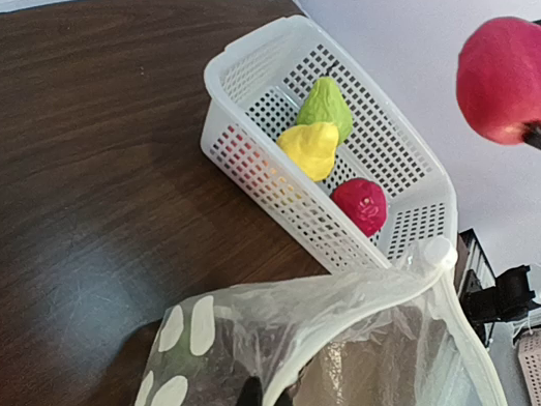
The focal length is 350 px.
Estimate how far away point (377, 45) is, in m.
0.666
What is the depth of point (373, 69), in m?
0.698
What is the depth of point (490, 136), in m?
0.158
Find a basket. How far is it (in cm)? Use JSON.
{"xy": [275, 89], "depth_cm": 47.6}
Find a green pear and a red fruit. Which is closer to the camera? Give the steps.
Green pear: pixel (326, 105), depth ≈ 40.5 cm
Red fruit: pixel (516, 82), depth ≈ 12.9 cm
Depths: 12.9 < 40.5
Closer: red fruit
